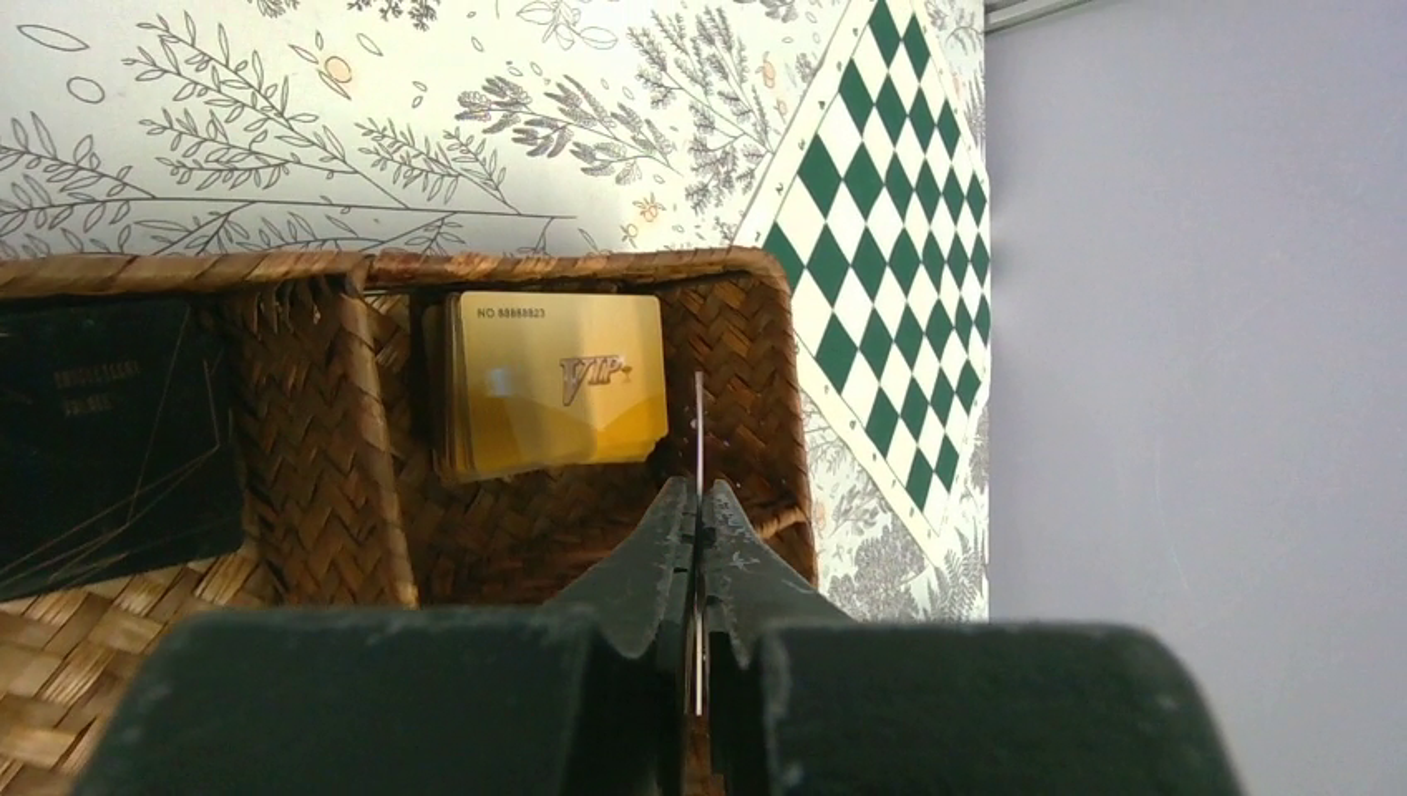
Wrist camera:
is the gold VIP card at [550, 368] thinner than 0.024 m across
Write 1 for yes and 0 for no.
0
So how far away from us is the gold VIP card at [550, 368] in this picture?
9.2 in
